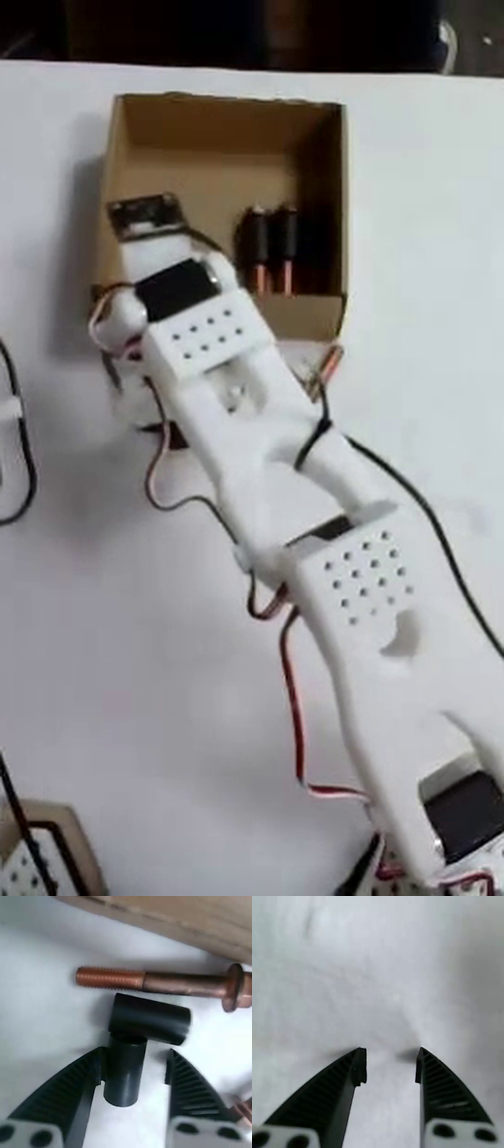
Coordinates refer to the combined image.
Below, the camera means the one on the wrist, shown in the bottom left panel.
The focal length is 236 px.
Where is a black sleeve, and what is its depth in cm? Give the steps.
Position in the image: (124, 1077)
Edge pixels: (106, 1068), (141, 1073)
Span in the image = √((141 - 106)² + (1073 - 1068)²) = 35 px
Real span ≈ 2.0 cm
Depth = focal length × real span / span in the image = 236 × 2.0 / 35 = 13.5 cm
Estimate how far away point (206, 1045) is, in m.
0.128
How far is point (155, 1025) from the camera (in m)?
0.116
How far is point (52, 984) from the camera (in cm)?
12.0
